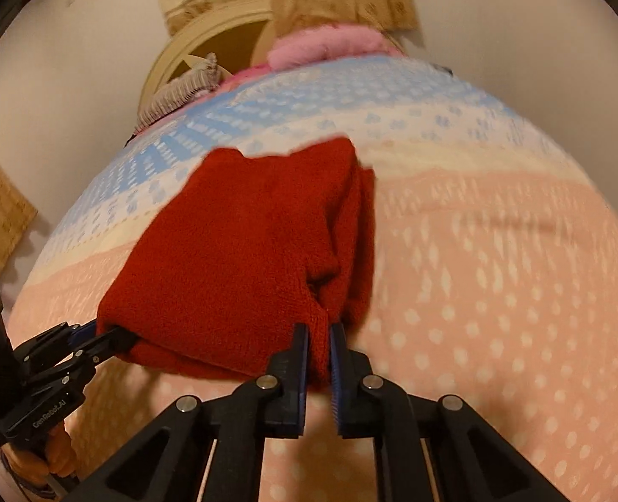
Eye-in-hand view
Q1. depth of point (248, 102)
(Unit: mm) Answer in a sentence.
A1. Point (248, 102) lies at roughly 689 millimeters from the camera.

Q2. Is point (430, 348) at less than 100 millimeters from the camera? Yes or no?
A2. No

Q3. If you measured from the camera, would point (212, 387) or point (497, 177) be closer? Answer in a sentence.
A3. Point (212, 387) and point (497, 177) differ in depth, and the closer of them is point (212, 387).

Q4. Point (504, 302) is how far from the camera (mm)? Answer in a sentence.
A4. From the lens, point (504, 302) is about 144 millimeters away.

